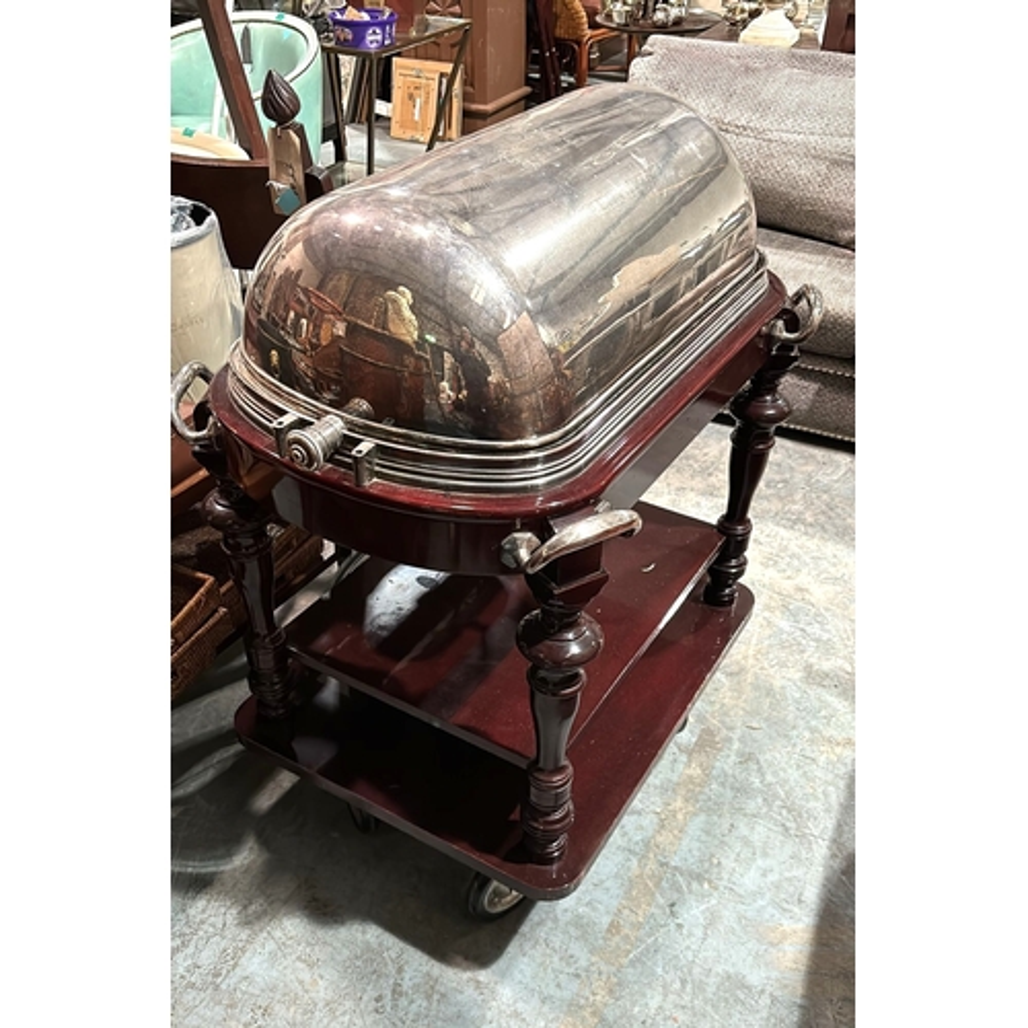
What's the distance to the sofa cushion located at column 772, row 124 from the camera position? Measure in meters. The camera is 3.32 m from the sofa cushion located at column 772, row 124.
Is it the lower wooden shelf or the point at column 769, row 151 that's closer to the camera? The lower wooden shelf.
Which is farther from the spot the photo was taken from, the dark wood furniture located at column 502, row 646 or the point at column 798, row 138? I think the point at column 798, row 138.
